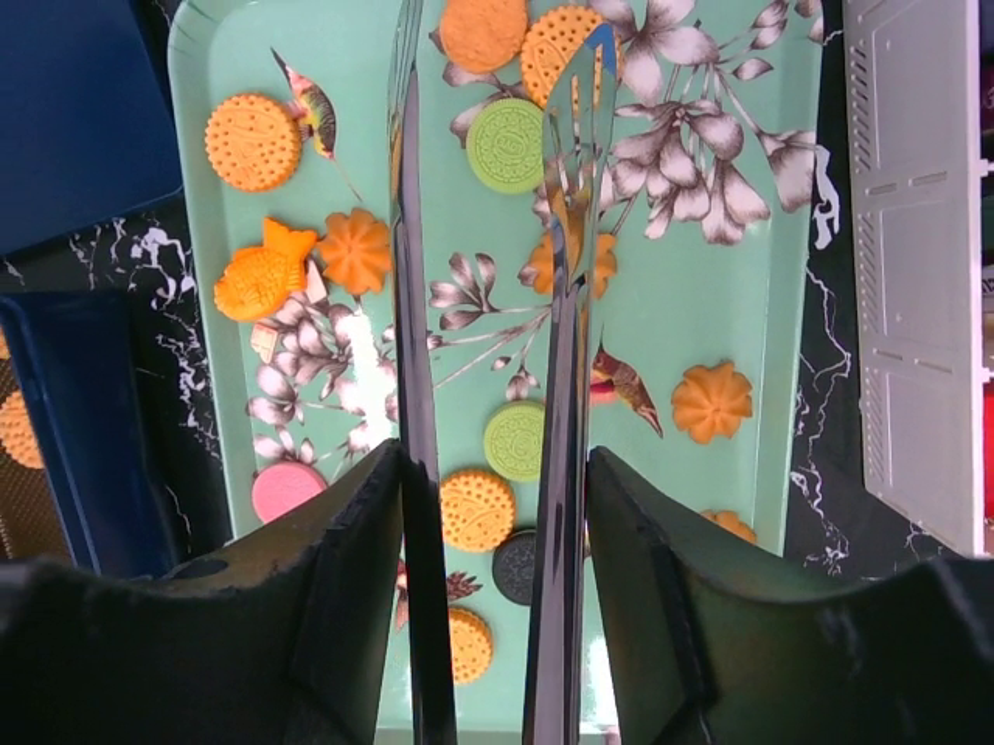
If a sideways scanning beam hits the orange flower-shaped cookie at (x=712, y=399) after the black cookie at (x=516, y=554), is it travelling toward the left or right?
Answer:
Right.
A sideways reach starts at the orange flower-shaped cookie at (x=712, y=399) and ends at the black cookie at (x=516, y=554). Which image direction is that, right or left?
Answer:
Left.
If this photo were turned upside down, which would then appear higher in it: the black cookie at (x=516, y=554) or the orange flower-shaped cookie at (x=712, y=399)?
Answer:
The black cookie.
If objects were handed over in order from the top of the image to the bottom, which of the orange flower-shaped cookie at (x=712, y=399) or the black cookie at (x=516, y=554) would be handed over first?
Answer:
The orange flower-shaped cookie.
